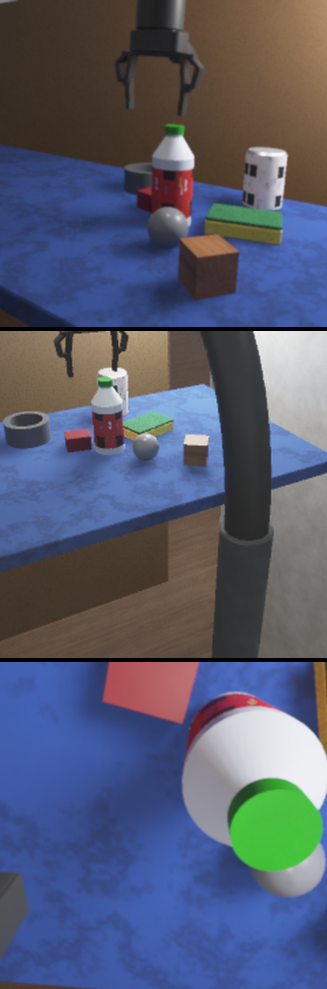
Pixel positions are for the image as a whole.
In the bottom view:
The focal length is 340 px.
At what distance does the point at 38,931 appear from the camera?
1.170ft

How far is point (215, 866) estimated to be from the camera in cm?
30.5

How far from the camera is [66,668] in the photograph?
24.6 centimetres

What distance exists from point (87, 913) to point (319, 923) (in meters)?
0.223

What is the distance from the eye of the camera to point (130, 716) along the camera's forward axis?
0.840 ft

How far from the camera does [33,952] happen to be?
1.213ft

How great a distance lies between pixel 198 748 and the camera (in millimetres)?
148

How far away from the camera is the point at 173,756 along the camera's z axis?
0.266 meters

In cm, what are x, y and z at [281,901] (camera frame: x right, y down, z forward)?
(10.9, 7.0, 31.4)

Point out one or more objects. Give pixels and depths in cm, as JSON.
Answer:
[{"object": "bottle", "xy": [245, 757], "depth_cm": 13.0}, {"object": "block", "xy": [150, 676], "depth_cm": 21.3}]

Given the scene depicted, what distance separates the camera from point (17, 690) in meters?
0.256

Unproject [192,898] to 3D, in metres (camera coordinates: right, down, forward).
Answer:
(0.027, 0.068, 0.322)
